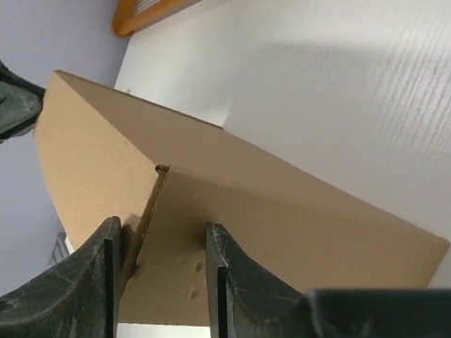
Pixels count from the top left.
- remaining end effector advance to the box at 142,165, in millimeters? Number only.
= 13
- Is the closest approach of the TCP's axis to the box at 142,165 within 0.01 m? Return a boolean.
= false
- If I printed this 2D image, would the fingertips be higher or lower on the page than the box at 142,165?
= lower
